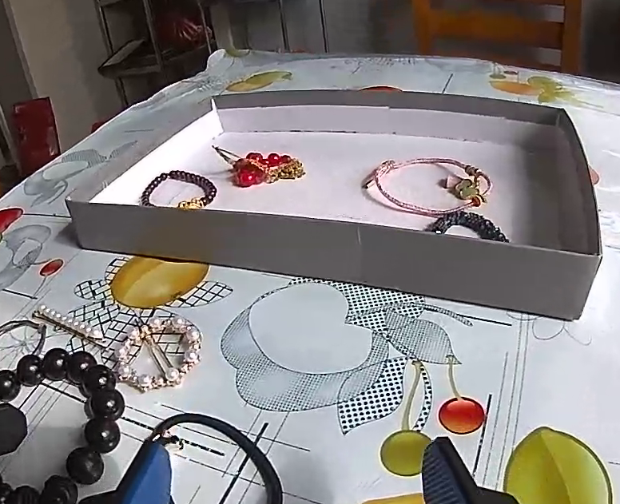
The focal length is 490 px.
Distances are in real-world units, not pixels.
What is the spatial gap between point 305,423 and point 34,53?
7.982 ft

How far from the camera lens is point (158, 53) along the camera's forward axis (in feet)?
7.55

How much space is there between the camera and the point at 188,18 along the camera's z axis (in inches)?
97.90

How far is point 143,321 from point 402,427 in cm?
13.5

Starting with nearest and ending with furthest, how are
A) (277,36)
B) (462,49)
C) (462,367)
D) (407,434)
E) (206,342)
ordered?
(407,434) < (462,367) < (206,342) < (462,49) < (277,36)

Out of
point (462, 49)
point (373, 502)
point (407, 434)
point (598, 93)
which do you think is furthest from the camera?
point (462, 49)

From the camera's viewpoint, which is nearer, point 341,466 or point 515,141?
point 341,466

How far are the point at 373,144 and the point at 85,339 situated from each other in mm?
247

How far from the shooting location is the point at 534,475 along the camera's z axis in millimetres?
142

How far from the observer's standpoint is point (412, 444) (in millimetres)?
160

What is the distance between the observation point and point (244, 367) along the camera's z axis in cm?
19.9

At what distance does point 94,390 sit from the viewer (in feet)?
0.60

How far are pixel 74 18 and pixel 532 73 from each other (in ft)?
7.76

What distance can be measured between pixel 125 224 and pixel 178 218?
0.04 metres

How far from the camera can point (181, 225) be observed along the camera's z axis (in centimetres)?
24.8

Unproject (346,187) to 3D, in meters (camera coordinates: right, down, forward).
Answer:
(0.023, -0.042, 0.314)

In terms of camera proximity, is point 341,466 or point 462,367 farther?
point 462,367

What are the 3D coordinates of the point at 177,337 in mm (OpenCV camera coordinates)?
(-61, 39, 220)

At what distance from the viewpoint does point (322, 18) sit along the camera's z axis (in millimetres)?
1270

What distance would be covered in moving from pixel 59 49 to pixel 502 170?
7.953 feet

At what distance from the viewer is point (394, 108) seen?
368mm

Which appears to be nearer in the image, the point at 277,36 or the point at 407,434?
the point at 407,434

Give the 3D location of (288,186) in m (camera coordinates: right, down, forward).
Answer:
(-0.014, -0.044, 0.326)
